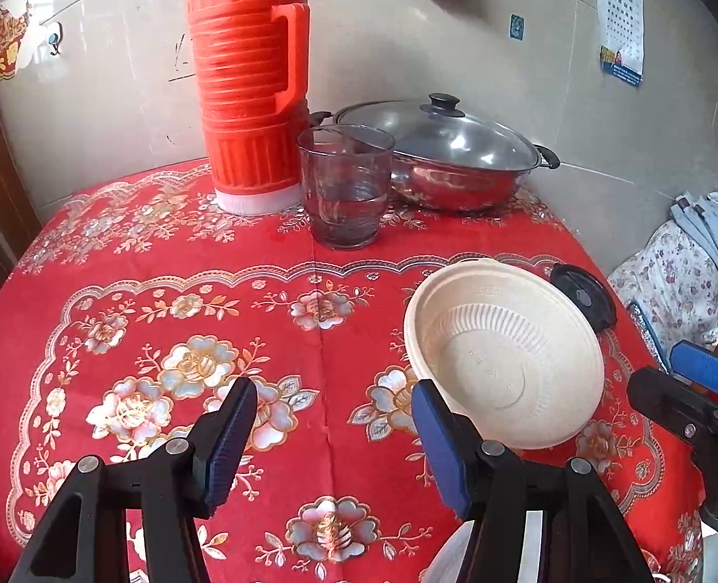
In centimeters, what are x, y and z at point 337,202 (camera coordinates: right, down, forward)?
(-1.7, -7.6, 26.6)

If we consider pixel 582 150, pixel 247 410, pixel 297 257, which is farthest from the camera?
pixel 582 150

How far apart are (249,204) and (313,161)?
5.03 inches

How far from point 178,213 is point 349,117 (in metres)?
0.257

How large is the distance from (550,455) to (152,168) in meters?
0.677

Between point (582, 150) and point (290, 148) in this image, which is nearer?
point (290, 148)

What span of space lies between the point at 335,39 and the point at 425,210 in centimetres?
30.9

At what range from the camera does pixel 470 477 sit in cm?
6.7

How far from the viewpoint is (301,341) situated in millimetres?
230

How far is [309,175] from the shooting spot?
25.3 centimetres

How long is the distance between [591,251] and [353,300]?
2.913 ft

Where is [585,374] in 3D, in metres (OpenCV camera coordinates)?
(0.155, 0.053, 0.172)

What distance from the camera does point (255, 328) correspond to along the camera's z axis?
0.237 m

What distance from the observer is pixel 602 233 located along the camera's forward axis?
731 millimetres

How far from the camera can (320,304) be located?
25.7 centimetres

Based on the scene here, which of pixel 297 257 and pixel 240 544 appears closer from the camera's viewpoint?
pixel 240 544

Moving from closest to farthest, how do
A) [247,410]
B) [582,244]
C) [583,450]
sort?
[247,410]
[583,450]
[582,244]

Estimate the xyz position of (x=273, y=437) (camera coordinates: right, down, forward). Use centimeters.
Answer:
(-5.2, 9.0, 17.9)

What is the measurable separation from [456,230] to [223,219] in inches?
10.31

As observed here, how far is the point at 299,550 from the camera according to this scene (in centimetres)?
13.2

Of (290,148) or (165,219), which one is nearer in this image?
(290,148)

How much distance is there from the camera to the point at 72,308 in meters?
0.234

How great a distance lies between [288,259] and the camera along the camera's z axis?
0.291 metres
